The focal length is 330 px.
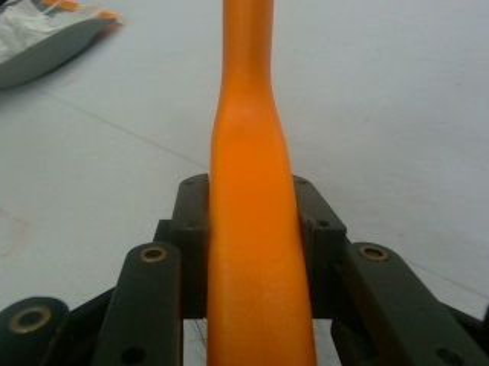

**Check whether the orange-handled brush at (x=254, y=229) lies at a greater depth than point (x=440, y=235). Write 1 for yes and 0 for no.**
0

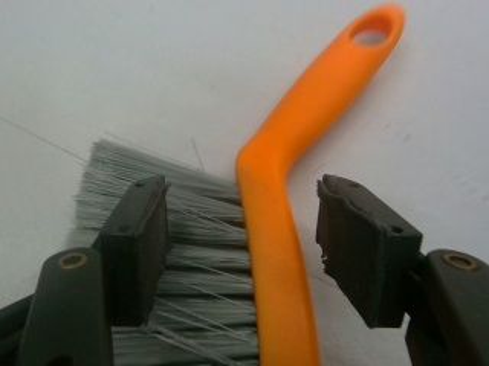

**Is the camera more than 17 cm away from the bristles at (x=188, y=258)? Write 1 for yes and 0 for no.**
0

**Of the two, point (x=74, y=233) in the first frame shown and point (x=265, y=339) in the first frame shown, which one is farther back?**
Point (x=74, y=233) in the first frame shown

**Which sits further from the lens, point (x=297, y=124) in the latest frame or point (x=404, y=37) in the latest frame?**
Point (x=404, y=37) in the latest frame

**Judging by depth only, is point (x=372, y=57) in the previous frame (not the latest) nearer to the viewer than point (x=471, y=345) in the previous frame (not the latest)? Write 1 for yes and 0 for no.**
0

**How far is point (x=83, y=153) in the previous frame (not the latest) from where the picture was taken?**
21.4 cm

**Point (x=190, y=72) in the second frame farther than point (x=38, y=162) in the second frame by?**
2.6 cm

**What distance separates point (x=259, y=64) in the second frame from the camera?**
16.6 cm

